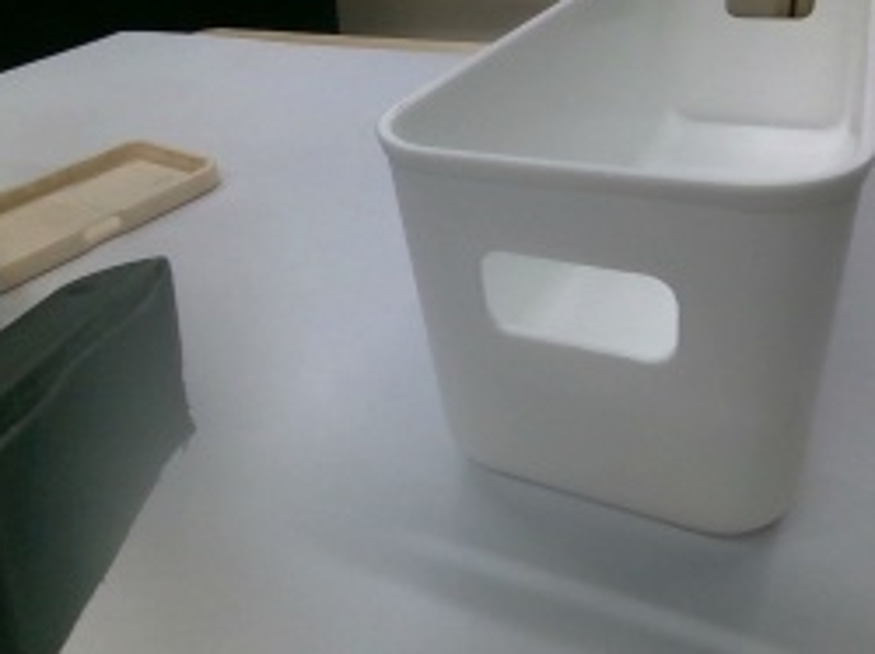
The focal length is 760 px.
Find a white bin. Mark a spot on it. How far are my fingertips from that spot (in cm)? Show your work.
Where the fingertips would meet: pixel (534, 291), depth ≈ 11.2 cm
White bin: pixel (586, 134), depth ≈ 28.9 cm
Ahead = object depth − fingertip depth = 28.9 − 11.2 = 17.7 cm
Right of the fingertips ≈ 3.4 cm
Down from the fingertips ≈ -4.6 cm
Straight-line distance = √(ahead² + right² + down²) = √(17.7² + 3.4² + (-4.6)²) = 18.6 cm
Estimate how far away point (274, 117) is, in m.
0.472
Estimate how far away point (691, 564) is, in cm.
17.4
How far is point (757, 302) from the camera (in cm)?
13.6
